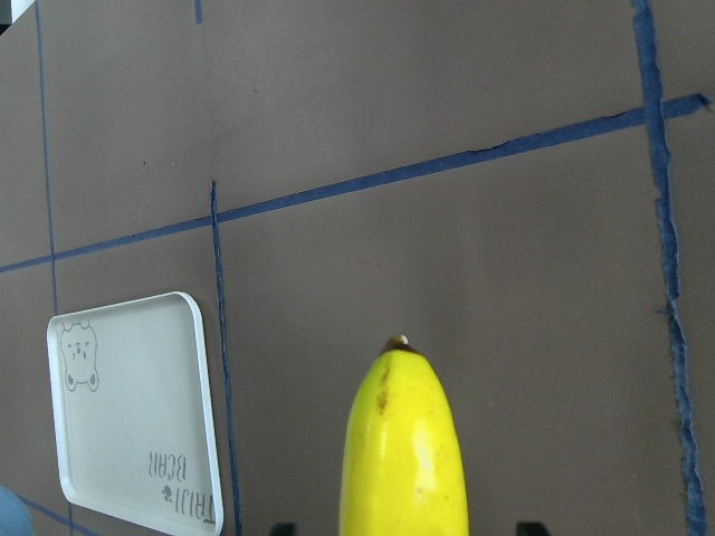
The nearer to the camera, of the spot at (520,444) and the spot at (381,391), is the spot at (381,391).
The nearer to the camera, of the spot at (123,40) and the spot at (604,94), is the spot at (604,94).
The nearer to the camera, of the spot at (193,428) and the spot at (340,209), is the spot at (340,209).
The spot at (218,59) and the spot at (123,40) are 20cm apart.
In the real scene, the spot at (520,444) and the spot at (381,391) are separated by 23cm, point to point.
